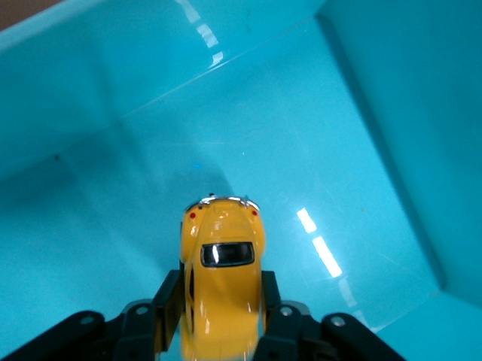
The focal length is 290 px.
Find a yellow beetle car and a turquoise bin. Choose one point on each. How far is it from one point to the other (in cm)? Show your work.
Yellow beetle car: at (221, 229), depth ~ 14.7 cm
Turquoise bin: at (332, 110), depth ~ 19.4 cm
Offset in the image plane ~ 10.0 cm
Depth offset = 19.4 - 14.7 = 4.7 cm
Straight-line distance = sqrt(offset in the image plane**2 + depth offset**2) = sqrt(10.0**2 + 4.7**2) = 11.0 cm
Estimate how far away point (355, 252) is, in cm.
20.6
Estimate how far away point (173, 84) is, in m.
0.174
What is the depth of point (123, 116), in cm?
17.5
